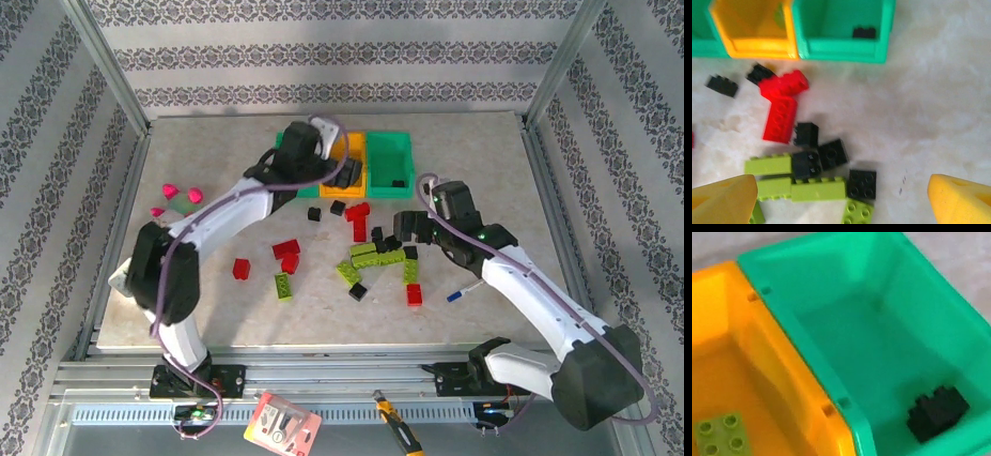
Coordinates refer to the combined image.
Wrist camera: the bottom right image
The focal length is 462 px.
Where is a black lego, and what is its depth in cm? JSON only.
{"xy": [936, 413], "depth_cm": 30.7}
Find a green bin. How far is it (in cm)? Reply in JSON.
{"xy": [957, 349], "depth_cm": 31.4}
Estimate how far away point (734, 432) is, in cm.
29.2
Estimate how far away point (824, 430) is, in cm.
24.7
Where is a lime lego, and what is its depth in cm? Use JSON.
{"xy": [724, 442], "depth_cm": 28.8}
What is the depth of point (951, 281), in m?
0.421
